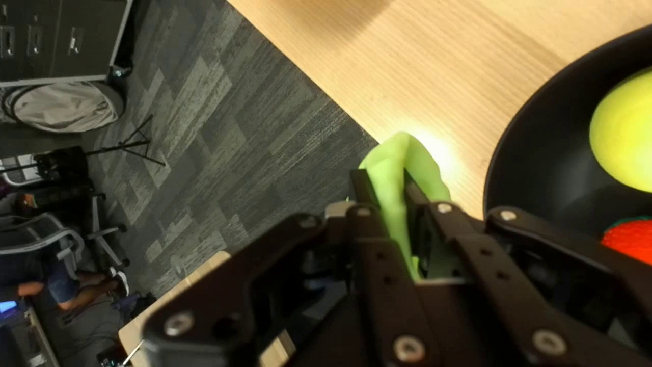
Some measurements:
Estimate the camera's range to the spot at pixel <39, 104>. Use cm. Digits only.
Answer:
220.6
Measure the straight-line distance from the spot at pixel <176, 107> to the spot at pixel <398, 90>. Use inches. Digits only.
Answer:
83.1
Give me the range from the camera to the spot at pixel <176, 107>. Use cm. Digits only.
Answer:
214.9
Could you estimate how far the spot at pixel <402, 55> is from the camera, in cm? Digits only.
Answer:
28.1
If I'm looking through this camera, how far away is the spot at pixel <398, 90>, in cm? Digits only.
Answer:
29.1
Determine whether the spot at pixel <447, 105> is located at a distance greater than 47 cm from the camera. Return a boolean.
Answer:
false
